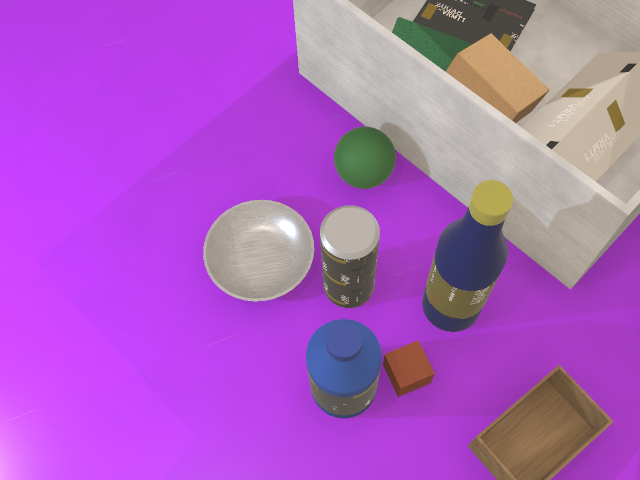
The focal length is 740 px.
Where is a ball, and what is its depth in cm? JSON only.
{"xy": [364, 157], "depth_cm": 76.3}
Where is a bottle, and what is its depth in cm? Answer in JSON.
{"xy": [343, 367], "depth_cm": 60.2}
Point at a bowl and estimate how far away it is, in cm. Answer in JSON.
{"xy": [258, 250], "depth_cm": 78.6}
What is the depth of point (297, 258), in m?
0.777
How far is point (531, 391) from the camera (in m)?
0.671
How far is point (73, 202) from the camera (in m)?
0.821
